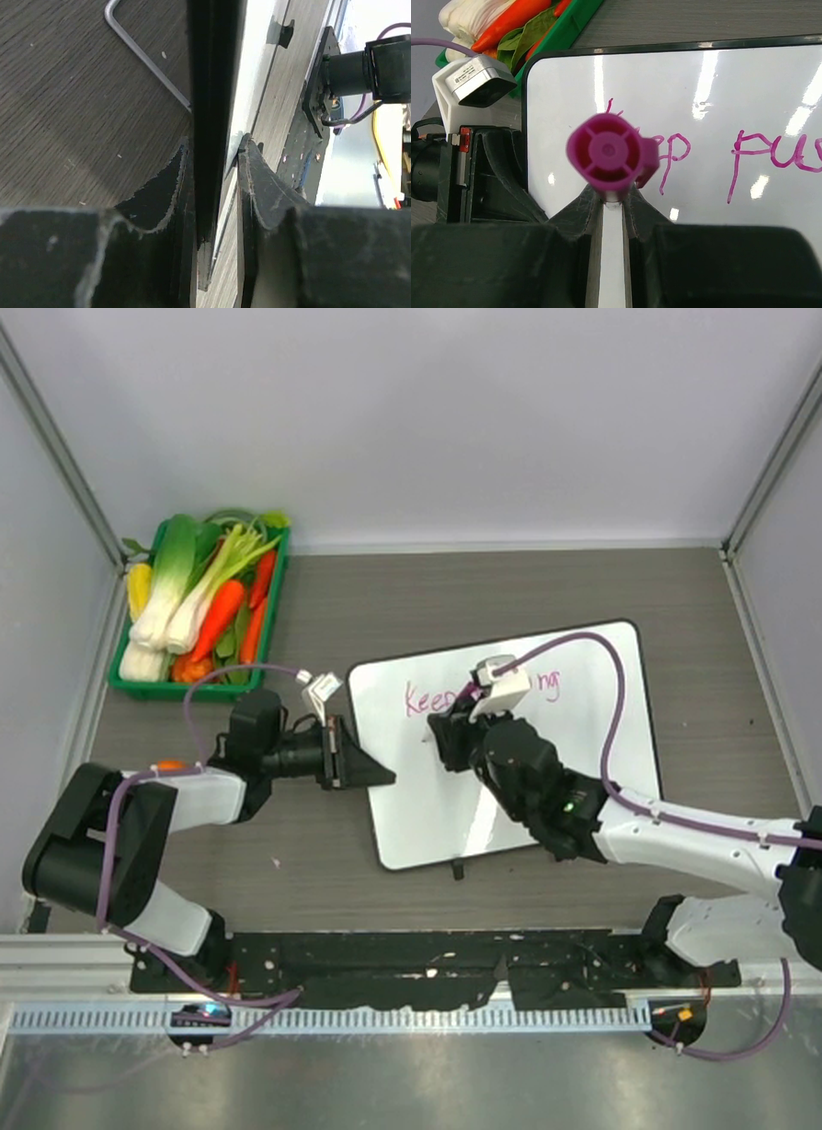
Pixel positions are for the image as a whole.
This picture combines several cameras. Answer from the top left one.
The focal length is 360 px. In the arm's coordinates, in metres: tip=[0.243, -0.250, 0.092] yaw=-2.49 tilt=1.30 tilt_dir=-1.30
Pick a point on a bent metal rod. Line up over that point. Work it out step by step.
Bent metal rod: at (121, 32)
Spot straight below the gripper: (89, 156)
Error right in the image ≈ 0.015 m
Error up in the image ≈ 0.078 m
Image right, in the arm's axes = (cos(yaw), sin(yaw)) = (cos(-2.49), sin(-2.49)) = (-0.795, -0.606)
Image up, in the arm's axes = (-sin(yaw), cos(yaw)) = (0.606, -0.795)
Move = error right × image right + error up × image up = 0.015 × (-0.795, -0.606) + 0.078 × (0.606, -0.795) = (0.035, -0.071) m
Target = tip + move = (0.243, -0.250) + (0.035, -0.071) = (0.278, -0.321) m
Length of the move = √(0.035² + (-0.071)²) = 0.079 m
Lined up to begin with (within 0.02 m)? 0.079 ≥ 0.02, so no
